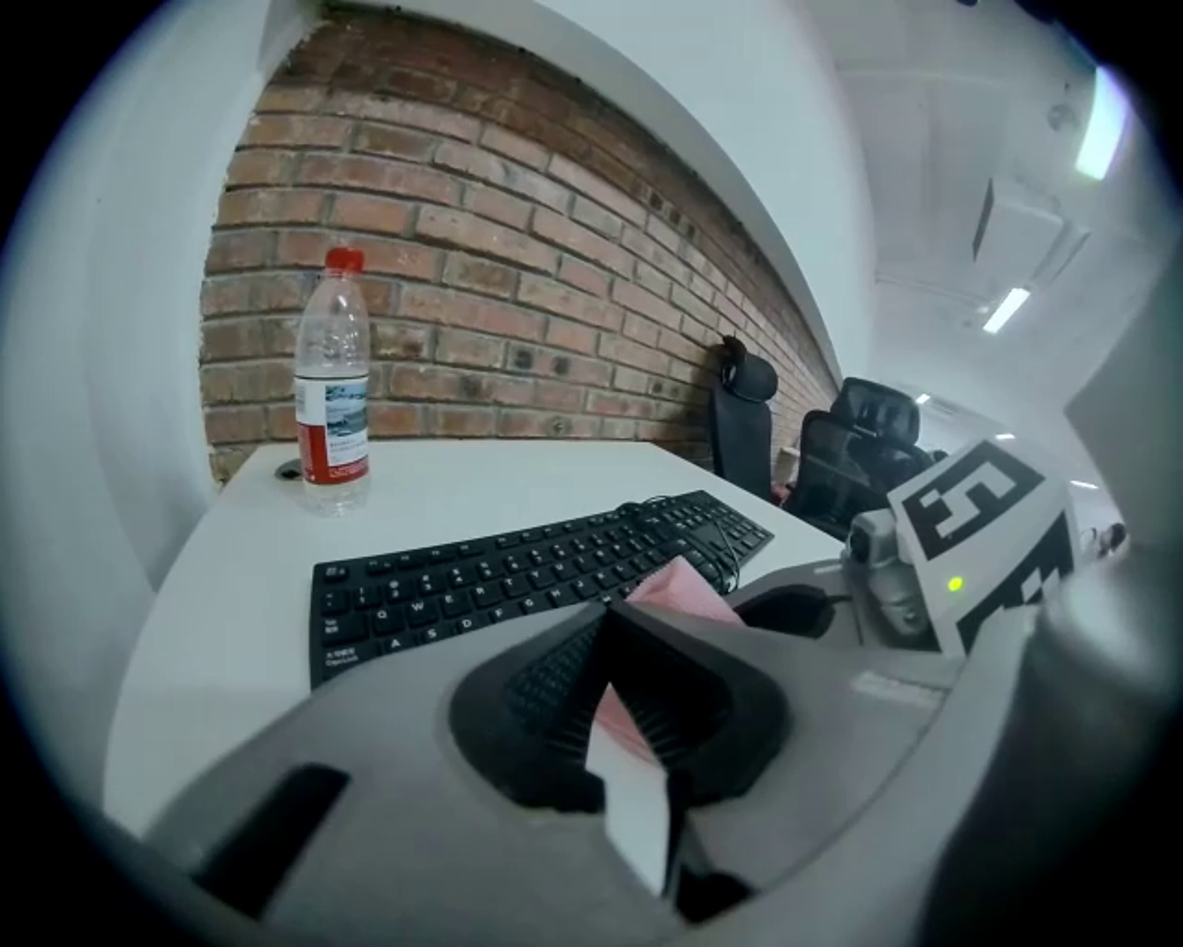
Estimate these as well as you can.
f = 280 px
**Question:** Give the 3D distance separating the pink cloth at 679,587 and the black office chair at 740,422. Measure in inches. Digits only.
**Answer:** 28.6

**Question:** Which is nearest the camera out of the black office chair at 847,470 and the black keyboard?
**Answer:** black keyboard

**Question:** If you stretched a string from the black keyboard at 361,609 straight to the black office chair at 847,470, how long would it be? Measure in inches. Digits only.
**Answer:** 51.3

